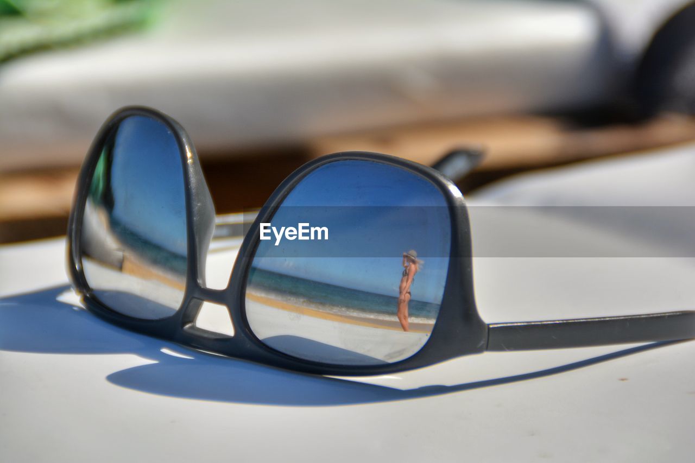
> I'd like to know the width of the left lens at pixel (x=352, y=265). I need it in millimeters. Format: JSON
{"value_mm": 49}
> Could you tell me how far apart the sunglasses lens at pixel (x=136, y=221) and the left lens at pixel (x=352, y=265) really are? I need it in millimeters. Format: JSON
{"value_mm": 60}
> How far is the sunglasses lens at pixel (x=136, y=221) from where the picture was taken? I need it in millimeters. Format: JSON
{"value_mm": 248}
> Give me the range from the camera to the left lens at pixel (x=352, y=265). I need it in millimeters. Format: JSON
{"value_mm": 221}
